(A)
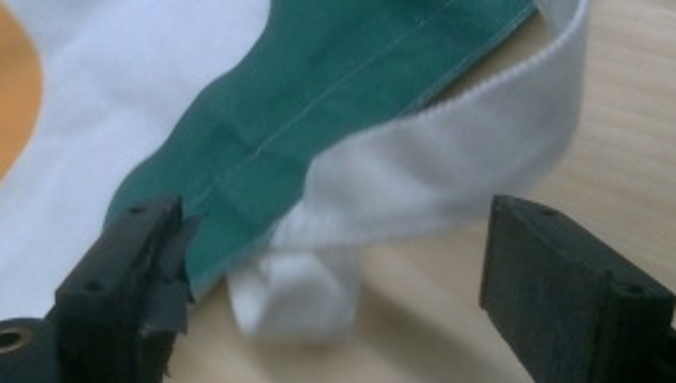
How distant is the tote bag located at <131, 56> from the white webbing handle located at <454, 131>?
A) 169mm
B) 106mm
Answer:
A
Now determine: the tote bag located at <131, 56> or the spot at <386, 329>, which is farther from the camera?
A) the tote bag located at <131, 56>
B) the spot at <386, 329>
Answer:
A
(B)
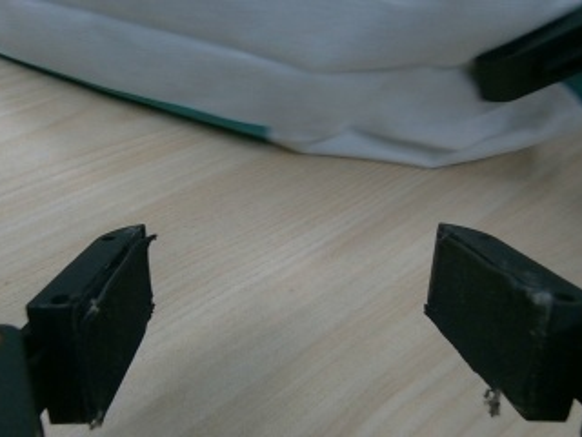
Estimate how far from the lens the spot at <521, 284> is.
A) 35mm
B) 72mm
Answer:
B
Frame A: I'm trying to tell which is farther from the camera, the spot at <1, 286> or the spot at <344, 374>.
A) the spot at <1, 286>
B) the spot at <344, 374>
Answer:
A
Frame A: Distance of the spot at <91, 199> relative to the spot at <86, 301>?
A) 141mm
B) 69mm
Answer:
A
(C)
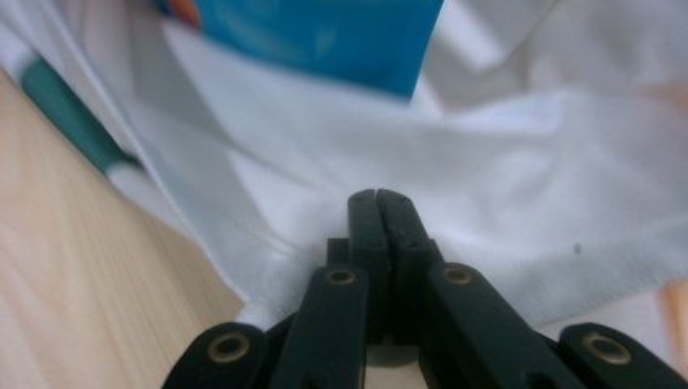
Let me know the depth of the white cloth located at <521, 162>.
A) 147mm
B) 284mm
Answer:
A
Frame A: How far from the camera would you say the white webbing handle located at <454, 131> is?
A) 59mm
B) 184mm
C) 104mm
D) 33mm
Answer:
C
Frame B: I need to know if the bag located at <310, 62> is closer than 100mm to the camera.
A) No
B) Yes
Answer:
A
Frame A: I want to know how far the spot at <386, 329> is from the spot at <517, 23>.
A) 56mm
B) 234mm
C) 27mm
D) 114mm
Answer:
D
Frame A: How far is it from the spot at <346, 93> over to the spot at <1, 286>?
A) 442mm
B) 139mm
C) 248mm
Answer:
B
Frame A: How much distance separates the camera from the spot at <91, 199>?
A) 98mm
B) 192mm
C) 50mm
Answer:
B
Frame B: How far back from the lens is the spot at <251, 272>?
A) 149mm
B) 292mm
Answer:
A
